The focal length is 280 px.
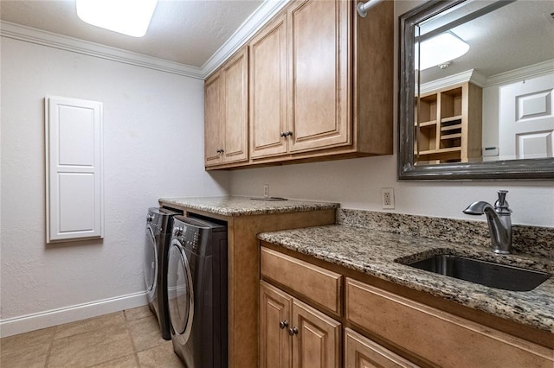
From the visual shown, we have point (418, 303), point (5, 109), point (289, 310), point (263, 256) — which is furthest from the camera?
point (5, 109)

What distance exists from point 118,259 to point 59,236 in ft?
1.63

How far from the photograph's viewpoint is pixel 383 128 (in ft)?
4.57

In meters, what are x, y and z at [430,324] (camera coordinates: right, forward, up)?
(0.40, 0.73, -0.37)

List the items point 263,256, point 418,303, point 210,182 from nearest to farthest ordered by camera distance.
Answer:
point 418,303
point 263,256
point 210,182

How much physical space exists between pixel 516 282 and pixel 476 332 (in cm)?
48

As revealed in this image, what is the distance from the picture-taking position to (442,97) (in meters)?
1.26

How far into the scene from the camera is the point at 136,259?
8.44ft

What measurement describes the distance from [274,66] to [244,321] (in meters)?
1.51

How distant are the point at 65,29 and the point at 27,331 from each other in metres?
2.35

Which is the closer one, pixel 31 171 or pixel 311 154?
pixel 311 154

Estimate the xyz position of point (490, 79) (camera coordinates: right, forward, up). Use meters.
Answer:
(0.87, 1.12, 0.43)

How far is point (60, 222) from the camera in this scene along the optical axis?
86.2 inches

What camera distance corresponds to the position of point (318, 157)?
1635 millimetres

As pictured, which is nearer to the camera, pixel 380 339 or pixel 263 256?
pixel 380 339

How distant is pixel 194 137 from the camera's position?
2.89 meters

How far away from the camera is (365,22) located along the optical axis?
1.30 m

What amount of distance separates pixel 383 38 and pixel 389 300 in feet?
4.02

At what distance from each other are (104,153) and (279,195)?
1572 millimetres

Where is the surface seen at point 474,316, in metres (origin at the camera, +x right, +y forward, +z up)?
(0.47, 0.66, -0.32)

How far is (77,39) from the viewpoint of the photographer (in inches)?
89.8

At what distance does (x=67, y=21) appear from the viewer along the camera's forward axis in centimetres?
203

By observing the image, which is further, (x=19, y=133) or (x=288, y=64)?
(x=19, y=133)
